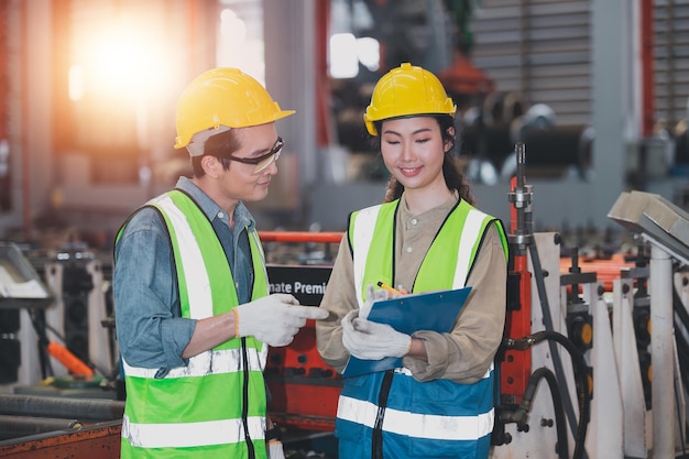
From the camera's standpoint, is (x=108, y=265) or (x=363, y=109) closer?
(x=108, y=265)

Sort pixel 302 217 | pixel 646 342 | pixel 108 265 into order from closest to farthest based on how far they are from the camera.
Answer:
1. pixel 646 342
2. pixel 108 265
3. pixel 302 217

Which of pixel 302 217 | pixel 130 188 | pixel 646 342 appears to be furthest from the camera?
pixel 130 188

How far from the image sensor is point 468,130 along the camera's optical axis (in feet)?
39.9

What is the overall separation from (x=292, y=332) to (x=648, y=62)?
35.5 ft

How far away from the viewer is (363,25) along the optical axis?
562 inches

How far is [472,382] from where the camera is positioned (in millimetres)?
2369

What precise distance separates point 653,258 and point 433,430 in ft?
6.52

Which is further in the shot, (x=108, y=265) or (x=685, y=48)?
(x=685, y=48)

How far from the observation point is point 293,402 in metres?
3.84

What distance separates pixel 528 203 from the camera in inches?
133

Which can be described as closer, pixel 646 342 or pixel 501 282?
pixel 501 282

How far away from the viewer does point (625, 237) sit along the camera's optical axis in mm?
8461

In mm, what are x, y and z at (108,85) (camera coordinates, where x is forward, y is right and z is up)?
(16594, -3961, 2419)

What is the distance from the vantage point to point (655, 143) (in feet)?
35.6

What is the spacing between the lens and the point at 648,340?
448 centimetres

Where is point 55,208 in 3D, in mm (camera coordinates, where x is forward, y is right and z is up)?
(16156, -4719, 342)

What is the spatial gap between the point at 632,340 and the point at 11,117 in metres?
13.5

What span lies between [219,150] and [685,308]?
281 cm

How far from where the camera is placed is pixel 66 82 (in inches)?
653

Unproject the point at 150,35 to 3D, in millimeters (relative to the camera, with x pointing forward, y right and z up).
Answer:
(15773, -3098, 3089)

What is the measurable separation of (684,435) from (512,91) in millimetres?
10340

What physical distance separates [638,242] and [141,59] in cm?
1229
